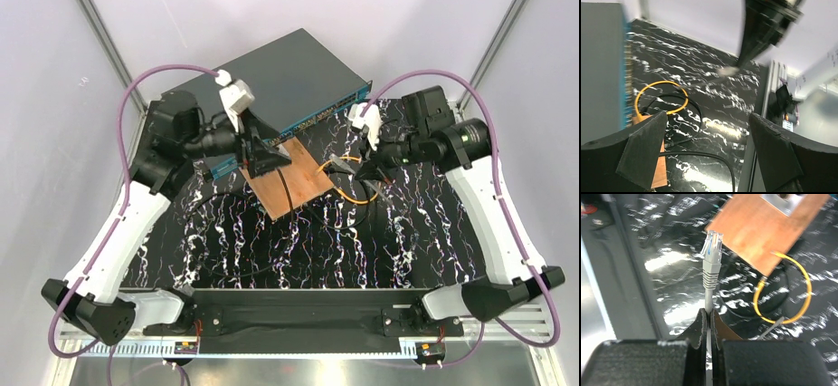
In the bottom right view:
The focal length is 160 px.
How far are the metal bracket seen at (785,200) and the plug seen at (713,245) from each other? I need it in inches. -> 18.1 inches
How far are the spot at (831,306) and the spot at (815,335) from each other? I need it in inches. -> 3.8 inches
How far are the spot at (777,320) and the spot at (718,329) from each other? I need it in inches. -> 16.2 inches
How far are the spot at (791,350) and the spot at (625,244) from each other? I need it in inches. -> 21.3 inches
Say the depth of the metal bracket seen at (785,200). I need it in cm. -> 44.4 centimetres
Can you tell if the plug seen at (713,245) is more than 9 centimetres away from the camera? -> yes
